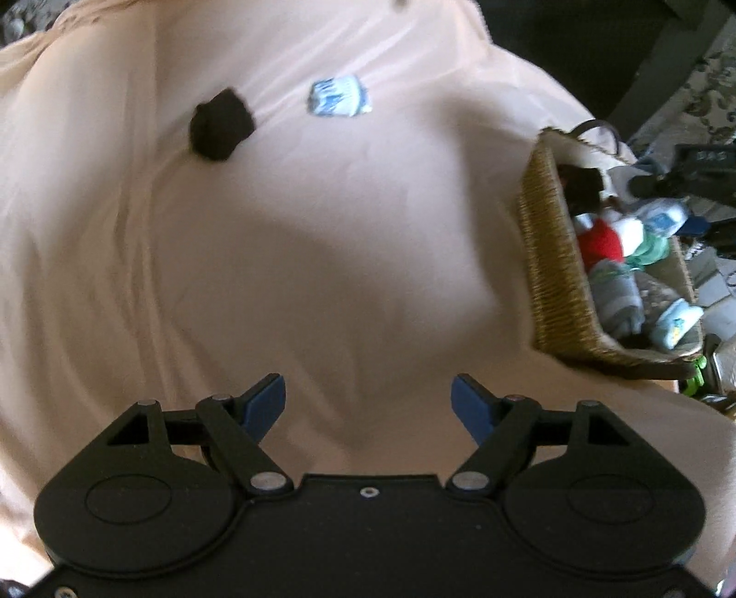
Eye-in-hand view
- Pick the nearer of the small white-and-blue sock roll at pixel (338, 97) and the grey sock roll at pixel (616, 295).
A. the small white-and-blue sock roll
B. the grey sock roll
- B
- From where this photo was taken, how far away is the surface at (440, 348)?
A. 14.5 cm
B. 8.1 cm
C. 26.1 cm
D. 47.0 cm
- C
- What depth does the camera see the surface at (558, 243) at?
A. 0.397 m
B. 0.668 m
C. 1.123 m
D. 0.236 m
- D
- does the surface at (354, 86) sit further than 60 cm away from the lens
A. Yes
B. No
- B
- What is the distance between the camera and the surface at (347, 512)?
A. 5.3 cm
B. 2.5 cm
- A
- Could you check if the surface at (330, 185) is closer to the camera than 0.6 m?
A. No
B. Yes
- B
